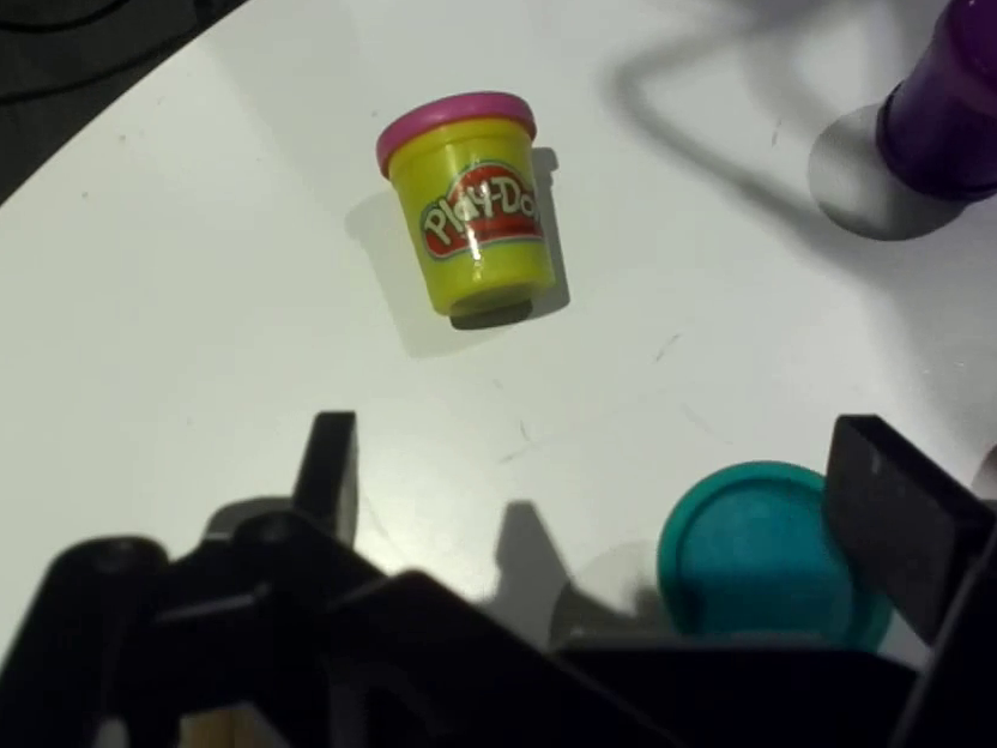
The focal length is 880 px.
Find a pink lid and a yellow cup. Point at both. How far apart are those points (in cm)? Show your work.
Pink lid: at (477, 104), depth ≈ 25.5 cm
Yellow cup: at (455, 146), depth ≈ 25.5 cm
Gap in the image plane ≈ 1.4 cm
Depth gap = 25.5 − 25.5 = 0.0 cm
Straight-line distance = √(gap in the image plane² + depth gap²) = √(1.4² + 0.0²) = 1.4 cm
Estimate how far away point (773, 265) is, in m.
0.277
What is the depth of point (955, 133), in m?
0.250
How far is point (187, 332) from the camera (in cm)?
30.1
